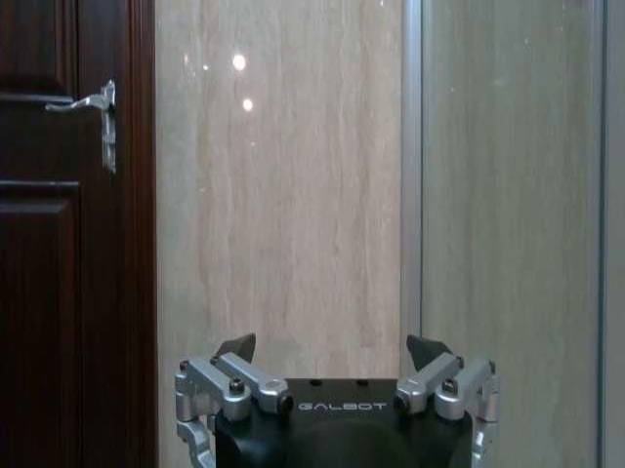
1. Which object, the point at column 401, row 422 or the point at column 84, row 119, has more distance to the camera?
point at column 84, row 119
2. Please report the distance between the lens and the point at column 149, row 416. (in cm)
63.3
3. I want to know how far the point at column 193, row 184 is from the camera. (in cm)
65.1
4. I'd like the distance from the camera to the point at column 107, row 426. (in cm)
74.2
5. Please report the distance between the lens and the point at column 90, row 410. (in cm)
73.1
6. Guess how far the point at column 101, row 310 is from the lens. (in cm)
72.5
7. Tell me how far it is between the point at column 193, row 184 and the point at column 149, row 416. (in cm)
35.9
